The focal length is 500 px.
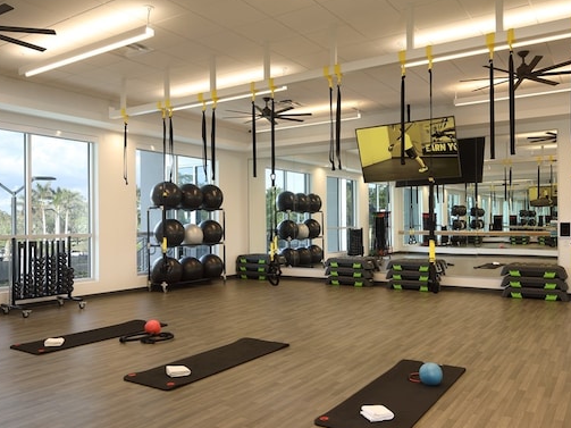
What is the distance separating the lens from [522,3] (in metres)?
4.61

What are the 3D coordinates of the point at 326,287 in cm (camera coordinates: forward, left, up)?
(913, -75, -134)

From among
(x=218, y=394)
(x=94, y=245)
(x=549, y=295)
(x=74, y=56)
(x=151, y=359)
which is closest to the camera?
(x=218, y=394)

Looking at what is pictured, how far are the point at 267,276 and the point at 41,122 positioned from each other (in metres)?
4.96

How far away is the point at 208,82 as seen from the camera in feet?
24.1

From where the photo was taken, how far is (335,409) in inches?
128

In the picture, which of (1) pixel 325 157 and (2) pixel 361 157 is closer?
(2) pixel 361 157

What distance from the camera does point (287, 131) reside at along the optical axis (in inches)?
398

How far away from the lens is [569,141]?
24.5 ft

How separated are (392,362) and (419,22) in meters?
3.37

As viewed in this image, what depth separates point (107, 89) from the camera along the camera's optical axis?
7.66 meters

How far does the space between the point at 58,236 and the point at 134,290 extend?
1.69 meters

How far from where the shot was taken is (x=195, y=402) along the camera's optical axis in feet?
11.3

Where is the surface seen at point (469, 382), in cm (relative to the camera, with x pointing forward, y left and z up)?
(371, -137, -125)

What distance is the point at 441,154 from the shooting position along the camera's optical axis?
7.33m

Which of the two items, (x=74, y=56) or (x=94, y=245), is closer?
(x=74, y=56)

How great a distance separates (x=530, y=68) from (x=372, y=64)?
6.30 ft

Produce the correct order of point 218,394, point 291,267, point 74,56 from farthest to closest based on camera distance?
point 291,267, point 74,56, point 218,394

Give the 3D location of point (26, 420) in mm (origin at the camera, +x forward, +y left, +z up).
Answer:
(3207, 1591, -1271)

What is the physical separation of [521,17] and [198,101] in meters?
3.82

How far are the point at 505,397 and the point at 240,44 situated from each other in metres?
4.49

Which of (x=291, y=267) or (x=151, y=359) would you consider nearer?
(x=151, y=359)

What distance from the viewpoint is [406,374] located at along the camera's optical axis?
3.91 m
